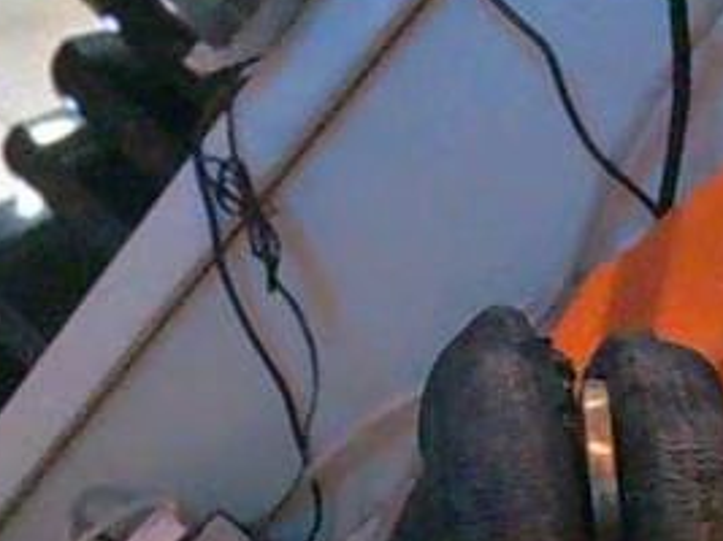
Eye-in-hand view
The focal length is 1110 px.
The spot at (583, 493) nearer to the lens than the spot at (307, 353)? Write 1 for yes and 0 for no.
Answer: 1
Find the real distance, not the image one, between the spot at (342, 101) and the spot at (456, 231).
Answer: Roughly 0.085 m
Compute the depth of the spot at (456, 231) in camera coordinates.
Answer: Roughly 0.535 m
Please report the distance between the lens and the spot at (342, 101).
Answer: Roughly 0.543 m
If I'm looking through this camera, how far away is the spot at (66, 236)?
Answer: Roughly 0.729 m
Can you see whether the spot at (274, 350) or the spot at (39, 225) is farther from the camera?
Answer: The spot at (39, 225)
